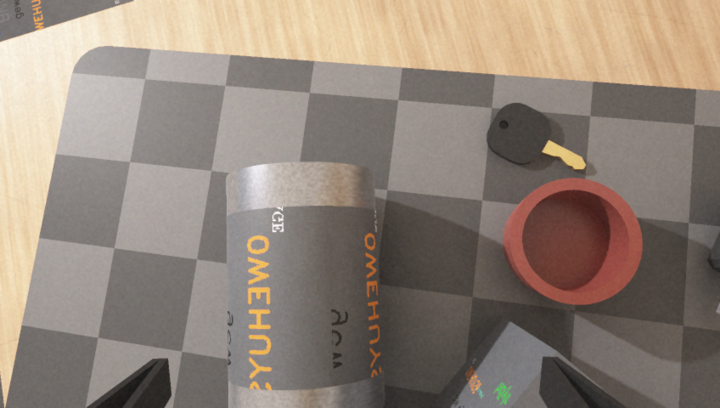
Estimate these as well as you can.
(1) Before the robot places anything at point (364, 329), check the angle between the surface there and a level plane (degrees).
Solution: about 57°
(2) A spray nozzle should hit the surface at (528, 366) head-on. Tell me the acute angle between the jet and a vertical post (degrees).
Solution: about 90°
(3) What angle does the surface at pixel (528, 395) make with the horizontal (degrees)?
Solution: about 1°
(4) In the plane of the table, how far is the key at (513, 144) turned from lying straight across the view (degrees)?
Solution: about 31°
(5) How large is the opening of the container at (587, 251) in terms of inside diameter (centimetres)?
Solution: about 3.8 cm
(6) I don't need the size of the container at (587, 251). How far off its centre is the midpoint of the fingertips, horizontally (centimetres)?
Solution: about 7.8 cm
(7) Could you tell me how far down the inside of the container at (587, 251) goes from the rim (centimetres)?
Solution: about 1.9 cm
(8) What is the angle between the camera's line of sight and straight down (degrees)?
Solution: about 10°
